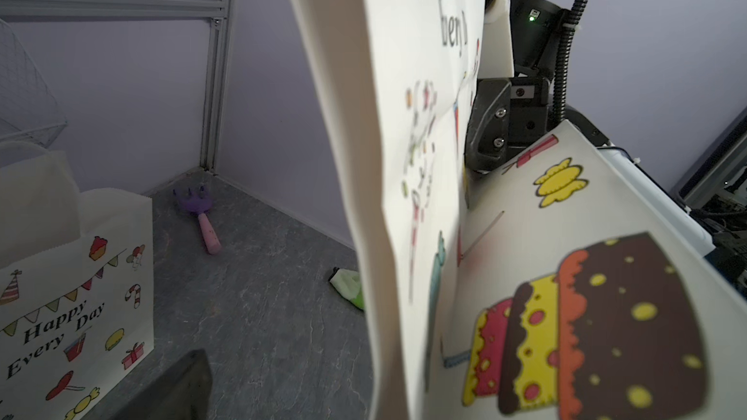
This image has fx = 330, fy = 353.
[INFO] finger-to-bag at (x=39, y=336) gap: 15.2 inches
